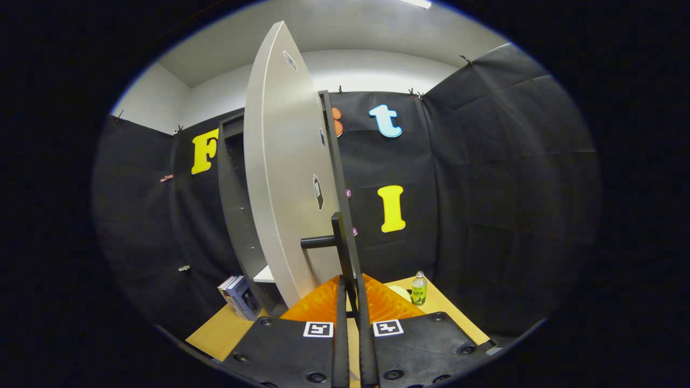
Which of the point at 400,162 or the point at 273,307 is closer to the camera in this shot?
the point at 273,307

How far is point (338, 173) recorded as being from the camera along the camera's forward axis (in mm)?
429

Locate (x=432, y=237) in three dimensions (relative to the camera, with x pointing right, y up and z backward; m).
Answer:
(0.543, -0.272, -1.043)

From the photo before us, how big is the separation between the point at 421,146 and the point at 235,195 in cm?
104.6

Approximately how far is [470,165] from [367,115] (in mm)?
678

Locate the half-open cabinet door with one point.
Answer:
(280, 178)

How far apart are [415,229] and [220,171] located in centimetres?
104.8

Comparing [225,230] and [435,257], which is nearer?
[225,230]

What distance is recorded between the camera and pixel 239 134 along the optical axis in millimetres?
468

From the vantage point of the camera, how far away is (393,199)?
3.278 ft

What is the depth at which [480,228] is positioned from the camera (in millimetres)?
736

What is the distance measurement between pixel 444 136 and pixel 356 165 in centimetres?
58.5

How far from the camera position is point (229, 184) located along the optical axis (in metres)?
0.469

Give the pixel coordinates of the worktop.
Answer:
(215, 331)

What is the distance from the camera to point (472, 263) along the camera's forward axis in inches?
30.66

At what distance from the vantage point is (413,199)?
1.014m

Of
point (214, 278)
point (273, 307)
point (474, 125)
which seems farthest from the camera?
point (214, 278)

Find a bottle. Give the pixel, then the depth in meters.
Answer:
(419, 289), 0.564 meters

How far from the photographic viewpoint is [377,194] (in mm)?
987

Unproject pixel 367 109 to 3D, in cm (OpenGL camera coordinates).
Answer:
(11.6, 65.2, -96.0)
